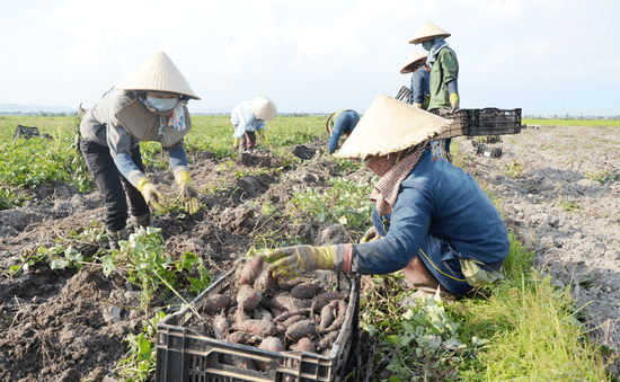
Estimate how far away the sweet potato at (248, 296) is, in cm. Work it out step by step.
Endpoints: (251, 286), (239, 309)
Actual span ≈ 12.6 cm
Span in the image = √((251 - 239)² + (309 - 286)²) = 26 px
Focal length ≈ 370 px
Depth = focal length · actual span / span in the image = 370 · 12.6 / 26 = 179.3 cm
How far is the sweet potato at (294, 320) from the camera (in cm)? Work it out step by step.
Endpoints: (282, 325), (304, 316)
Actual span ≈ 11.0 cm
Span in the image = √((304 - 282)² + (325 - 316)²) = 24 px
Depth = focal length · actual span / span in the image = 370 · 11.0 / 24 = 169.6 cm
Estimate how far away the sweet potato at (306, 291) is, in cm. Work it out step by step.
Endpoints: (290, 292), (319, 289)
Actual span ≈ 15.5 cm
Span in the image = √((319 - 290)² + (292 - 289)²) = 29 px
Depth = focal length · actual span / span in the image = 370 · 15.5 / 29 = 197.8 cm
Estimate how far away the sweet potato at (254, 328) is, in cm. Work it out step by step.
Endpoints: (231, 328), (277, 328)
Actual span ≈ 19.7 cm
Span in the image = 277 - 231 = 46 px
Depth = focal length · actual span / span in the image = 370 · 19.7 / 46 = 158.5 cm
